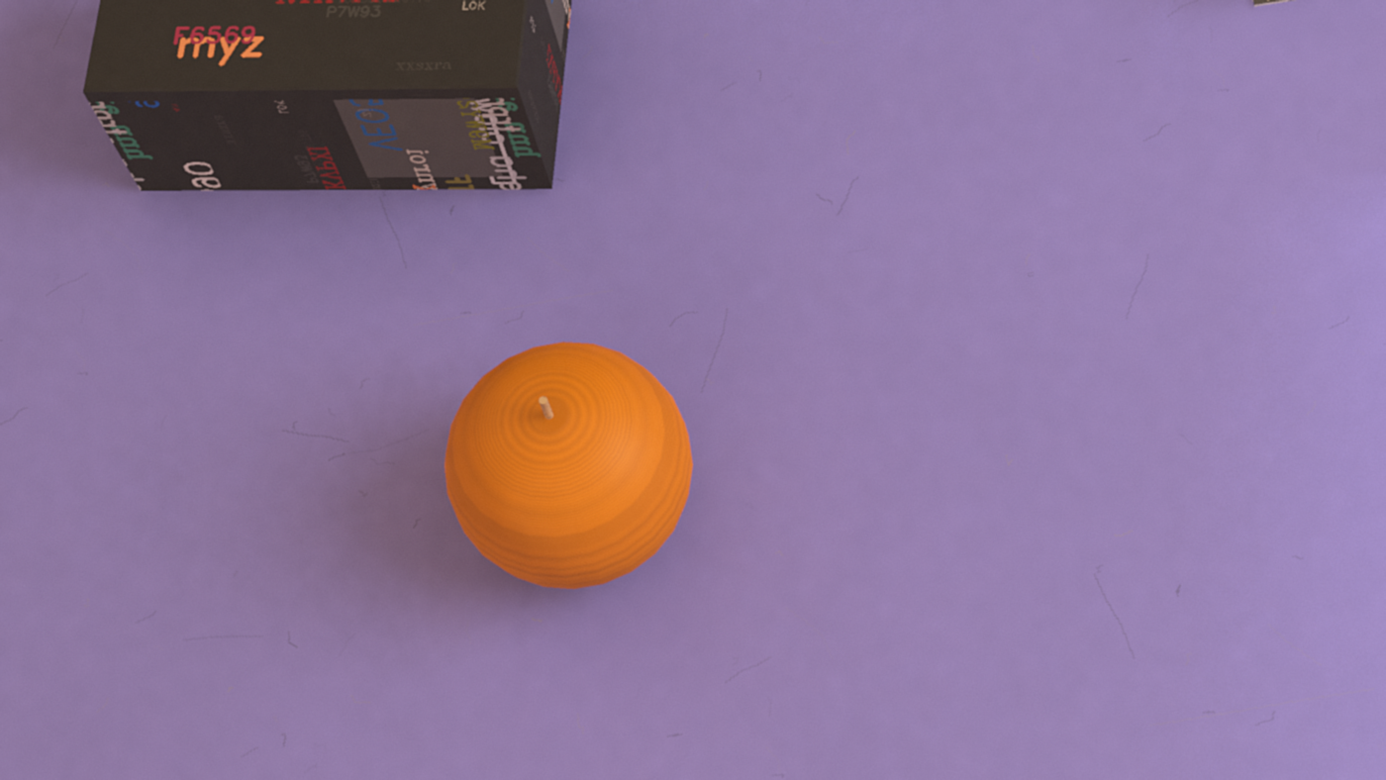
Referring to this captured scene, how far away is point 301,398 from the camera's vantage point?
0.960 meters

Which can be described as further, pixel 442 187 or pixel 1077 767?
pixel 442 187

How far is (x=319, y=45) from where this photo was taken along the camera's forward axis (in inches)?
37.10

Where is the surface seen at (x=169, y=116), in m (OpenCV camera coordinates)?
(-0.170, -0.089, 0.957)

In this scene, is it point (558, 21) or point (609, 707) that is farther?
point (558, 21)

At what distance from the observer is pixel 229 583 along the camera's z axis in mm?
934

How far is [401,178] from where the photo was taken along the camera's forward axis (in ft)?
3.224

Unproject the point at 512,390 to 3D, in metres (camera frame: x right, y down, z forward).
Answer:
(-0.054, 0.000, 0.875)

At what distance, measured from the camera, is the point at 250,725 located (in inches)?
35.86

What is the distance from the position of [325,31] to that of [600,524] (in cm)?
19.5

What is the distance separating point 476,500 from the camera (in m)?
0.873

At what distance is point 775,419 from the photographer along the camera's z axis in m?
0.934

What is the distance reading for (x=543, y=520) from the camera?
0.865 metres

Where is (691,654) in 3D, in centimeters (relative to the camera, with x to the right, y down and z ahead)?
(0.0, 8.1, 90.2)

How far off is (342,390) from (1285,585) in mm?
307

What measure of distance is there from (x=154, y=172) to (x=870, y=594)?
28.5cm

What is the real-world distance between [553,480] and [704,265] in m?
0.129

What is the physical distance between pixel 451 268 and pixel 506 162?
4.0cm

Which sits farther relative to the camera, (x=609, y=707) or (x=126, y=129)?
(x=126, y=129)

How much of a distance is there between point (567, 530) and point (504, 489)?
0.87 inches

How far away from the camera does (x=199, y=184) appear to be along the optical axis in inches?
39.21
